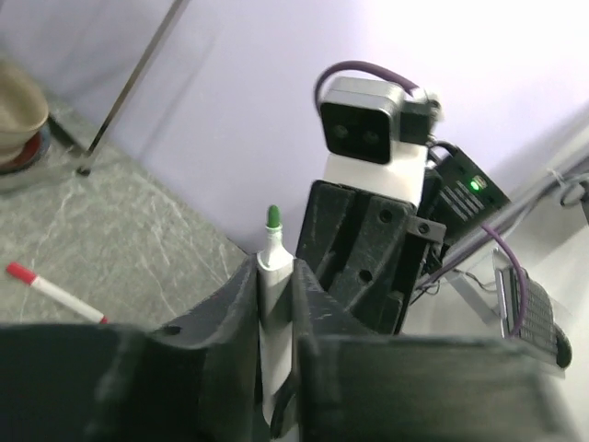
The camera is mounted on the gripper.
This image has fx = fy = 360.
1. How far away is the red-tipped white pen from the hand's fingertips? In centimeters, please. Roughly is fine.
Distance is 40 cm.
